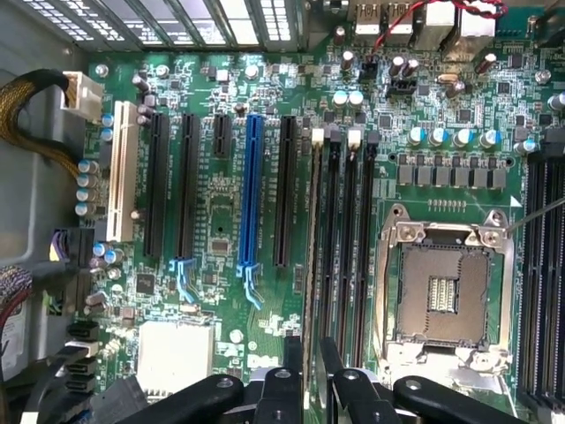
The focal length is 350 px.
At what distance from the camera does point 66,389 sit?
220mm

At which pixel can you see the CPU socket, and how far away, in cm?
(441, 291), 20.3 cm

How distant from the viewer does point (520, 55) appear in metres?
0.201

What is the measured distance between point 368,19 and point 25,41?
191mm

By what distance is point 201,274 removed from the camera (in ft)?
0.722

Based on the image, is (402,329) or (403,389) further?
(402,329)

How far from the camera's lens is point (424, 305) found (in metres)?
0.204

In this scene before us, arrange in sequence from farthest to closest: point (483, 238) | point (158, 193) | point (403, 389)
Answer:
point (158, 193) > point (483, 238) > point (403, 389)

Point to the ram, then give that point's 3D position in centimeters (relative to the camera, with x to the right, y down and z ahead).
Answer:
(312, 256), at (1.8, 2.4, 20.9)

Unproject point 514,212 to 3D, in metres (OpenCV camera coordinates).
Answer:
(0.136, -0.002, 0.201)

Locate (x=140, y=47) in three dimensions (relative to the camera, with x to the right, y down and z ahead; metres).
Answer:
(-0.091, -0.109, 0.222)

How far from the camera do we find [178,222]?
0.698 ft

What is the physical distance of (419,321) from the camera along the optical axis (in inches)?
8.02

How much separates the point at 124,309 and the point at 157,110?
0.130m

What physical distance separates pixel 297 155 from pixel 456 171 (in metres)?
0.093

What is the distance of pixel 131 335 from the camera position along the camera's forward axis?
0.224 meters

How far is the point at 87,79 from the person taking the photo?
21.1cm

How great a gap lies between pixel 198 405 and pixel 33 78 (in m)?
0.172

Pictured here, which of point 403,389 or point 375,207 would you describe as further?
point 375,207
